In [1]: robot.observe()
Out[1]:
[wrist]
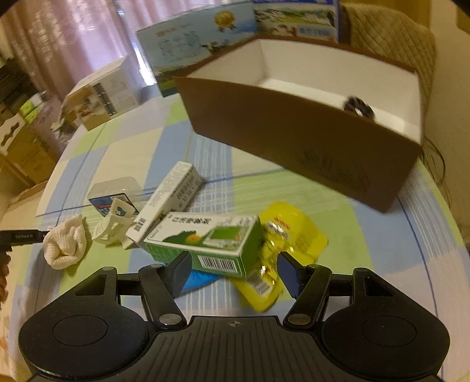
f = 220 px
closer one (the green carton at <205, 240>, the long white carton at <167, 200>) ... green carton
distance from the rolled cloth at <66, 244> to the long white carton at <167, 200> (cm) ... 17.9
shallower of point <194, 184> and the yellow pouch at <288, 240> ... yellow pouch at <288, 240>
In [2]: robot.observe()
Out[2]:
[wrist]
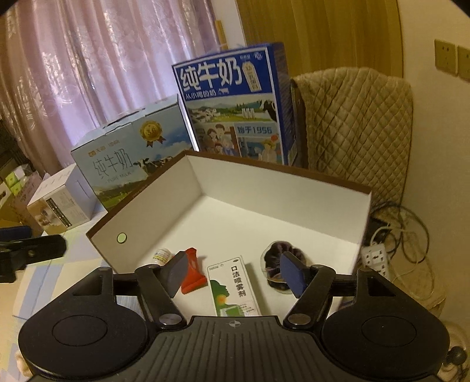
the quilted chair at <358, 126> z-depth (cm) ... 50.9
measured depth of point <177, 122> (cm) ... 42.4
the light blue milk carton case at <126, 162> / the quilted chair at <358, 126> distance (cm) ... 59.9
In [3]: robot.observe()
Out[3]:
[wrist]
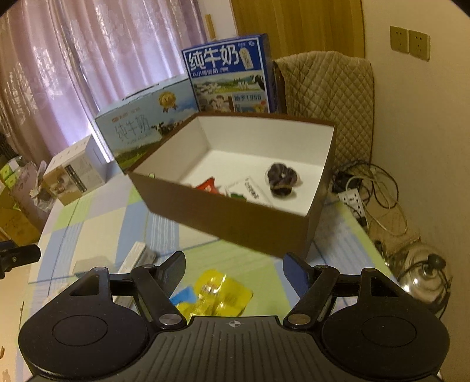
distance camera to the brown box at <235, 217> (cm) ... 30.6
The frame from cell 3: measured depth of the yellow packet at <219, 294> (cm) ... 29.0
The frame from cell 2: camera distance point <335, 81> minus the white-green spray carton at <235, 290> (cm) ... 17.5
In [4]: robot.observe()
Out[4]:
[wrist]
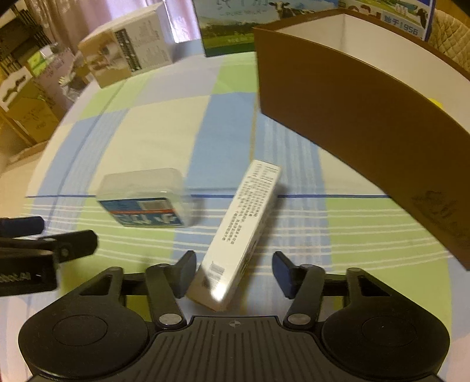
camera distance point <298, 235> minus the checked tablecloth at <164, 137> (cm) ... -8.0
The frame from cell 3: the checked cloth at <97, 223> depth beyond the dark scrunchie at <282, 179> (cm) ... 7.4
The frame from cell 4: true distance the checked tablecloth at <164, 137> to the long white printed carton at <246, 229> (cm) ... 18.6
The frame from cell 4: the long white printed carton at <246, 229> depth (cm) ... 15.7
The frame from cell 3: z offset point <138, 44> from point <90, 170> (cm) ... 49.8
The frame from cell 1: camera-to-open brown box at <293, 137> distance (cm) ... 24.5
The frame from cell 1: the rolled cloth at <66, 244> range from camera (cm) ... 25.3
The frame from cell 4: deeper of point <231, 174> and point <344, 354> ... point <231, 174>
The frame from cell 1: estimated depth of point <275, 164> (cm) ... 31.2
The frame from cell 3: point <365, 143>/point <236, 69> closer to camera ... point <236, 69>
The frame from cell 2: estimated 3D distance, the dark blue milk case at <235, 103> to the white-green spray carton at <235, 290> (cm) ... 34.1
